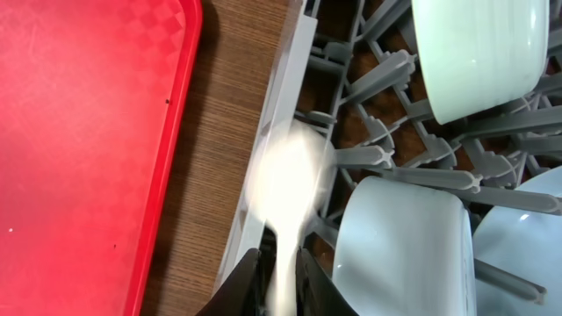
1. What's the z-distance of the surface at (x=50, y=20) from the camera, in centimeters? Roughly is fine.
21 centimeters
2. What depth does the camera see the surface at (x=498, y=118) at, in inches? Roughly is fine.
8 inches
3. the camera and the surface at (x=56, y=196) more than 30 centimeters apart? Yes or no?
no
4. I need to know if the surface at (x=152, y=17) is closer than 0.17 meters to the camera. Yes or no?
no
